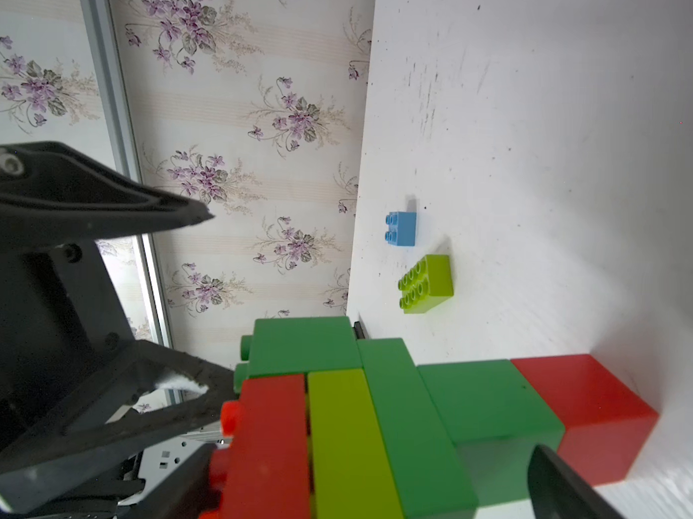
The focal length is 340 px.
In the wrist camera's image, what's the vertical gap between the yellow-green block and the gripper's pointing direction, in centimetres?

up: 1.5

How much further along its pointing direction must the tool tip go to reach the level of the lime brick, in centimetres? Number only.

15.8

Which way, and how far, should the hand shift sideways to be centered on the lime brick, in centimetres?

right: 4.1

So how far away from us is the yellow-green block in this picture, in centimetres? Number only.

8.4

